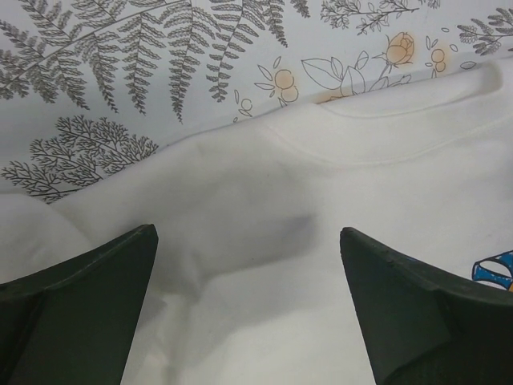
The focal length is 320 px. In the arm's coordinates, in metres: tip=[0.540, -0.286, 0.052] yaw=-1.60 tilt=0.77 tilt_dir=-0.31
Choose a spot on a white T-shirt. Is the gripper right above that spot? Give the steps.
White T-shirt: pixel (250, 200)
Spot straight below the gripper: (236, 221)
Offset right in the image ≈ 0.008 m
Offset up in the image ≈ 0.011 m
Image right, in the arm's axes = (cos(yaw), sin(yaw)) = (cos(-1.60), sin(-1.60)) = (-0.029, -1.000)
Image up, in the arm's axes = (-sin(yaw), cos(yaw)) = (1.000, -0.029)
Move = offset right · image right + offset up · image up = 0.008 · (-0.029, -1.000) + 0.011 · (1.000, -0.029) = (0.011, -0.008) m
Target = tip + move = (0.540, -0.286) + (0.011, -0.008) = (0.551, -0.294) m
Length of the move = √(0.011² + (-0.008)²) = 0.014 m
Lined up (within 0.02 m)? 0.014 < 0.02, so yes
